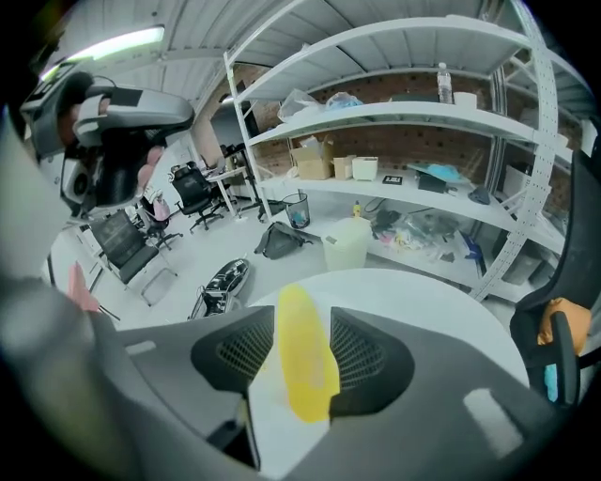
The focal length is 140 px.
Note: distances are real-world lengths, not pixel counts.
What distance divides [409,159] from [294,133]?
1.011 metres

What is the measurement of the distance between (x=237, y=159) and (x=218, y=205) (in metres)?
1.056

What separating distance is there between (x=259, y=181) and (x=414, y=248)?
1436 mm

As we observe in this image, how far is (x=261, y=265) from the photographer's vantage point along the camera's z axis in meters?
1.258

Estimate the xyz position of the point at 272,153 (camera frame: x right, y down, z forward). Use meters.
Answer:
(-0.413, -1.200, 1.795)

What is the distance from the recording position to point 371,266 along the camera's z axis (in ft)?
3.305

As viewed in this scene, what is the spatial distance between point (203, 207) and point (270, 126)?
163.6 cm

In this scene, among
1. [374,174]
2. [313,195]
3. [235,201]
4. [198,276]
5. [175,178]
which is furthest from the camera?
[235,201]

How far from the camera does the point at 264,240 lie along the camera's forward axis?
1347 mm

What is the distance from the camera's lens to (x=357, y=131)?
1021 mm

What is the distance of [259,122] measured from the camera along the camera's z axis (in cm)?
161.4

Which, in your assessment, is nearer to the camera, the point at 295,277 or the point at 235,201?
the point at 295,277

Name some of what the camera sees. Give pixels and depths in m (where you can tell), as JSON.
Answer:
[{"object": "corn cob", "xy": [303, 367]}, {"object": "white bucket", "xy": [345, 243], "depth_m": 0.697}]

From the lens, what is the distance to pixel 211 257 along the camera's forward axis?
1501mm

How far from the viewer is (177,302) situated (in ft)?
3.452

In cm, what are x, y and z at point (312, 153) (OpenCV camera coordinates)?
(6.5, -55.4, 83.6)

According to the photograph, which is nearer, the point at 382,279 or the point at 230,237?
the point at 382,279

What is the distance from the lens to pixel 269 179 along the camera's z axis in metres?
1.351
